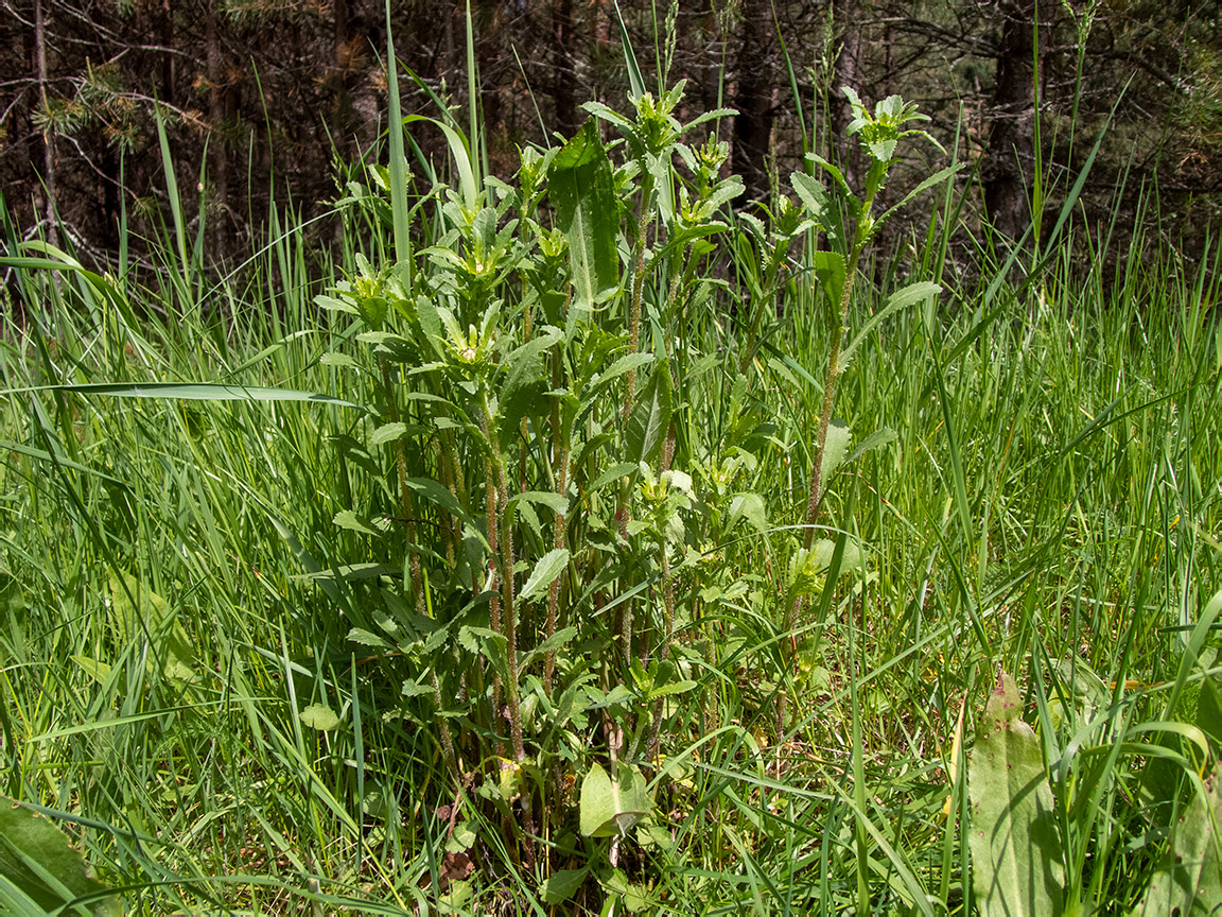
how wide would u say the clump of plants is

About 311 mm

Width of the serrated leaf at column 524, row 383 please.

About 20 mm

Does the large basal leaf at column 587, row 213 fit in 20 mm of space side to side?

No

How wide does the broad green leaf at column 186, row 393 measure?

About 10 mm

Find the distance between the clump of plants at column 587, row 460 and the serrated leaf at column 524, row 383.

About 126 mm

